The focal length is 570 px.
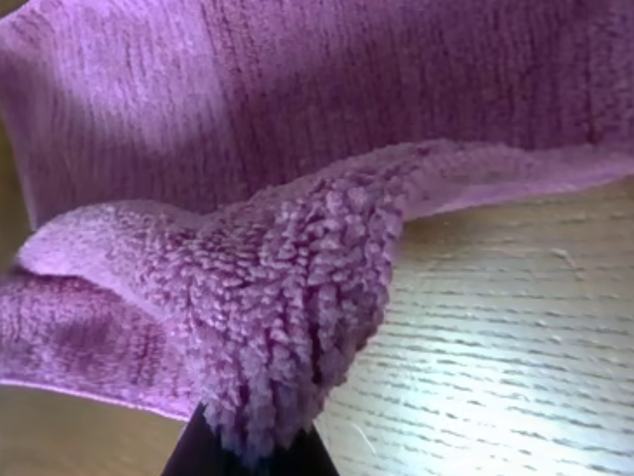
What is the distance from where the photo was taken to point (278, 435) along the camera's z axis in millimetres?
71

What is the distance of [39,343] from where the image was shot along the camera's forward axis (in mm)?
196

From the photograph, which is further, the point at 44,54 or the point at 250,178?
the point at 44,54

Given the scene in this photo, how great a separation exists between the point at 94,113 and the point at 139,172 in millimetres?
39

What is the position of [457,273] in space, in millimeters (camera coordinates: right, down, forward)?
(42, 11, 179)

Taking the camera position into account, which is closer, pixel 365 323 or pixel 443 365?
pixel 365 323

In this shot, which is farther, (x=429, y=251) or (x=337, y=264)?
(x=429, y=251)

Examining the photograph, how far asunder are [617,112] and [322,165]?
85mm

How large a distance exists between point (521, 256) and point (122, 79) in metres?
0.174

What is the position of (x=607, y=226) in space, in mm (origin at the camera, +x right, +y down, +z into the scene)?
(74, -3, 155)

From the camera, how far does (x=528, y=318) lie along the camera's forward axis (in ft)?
0.559

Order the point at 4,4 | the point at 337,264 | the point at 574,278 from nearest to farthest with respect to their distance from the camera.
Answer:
the point at 337,264 < the point at 574,278 < the point at 4,4

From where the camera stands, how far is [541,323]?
0.169m

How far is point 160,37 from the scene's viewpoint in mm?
220

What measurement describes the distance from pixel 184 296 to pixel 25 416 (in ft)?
1.114

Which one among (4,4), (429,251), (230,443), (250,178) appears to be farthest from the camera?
(4,4)

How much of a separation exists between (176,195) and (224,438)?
17.2 centimetres

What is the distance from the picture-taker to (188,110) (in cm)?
21.9

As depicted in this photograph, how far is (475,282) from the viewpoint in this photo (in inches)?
6.96

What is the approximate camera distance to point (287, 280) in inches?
3.50

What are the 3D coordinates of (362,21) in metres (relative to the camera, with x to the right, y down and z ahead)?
(0.014, -0.068, 0.176)

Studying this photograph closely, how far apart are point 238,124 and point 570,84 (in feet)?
0.359

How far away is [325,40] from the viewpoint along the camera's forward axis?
0.184 meters
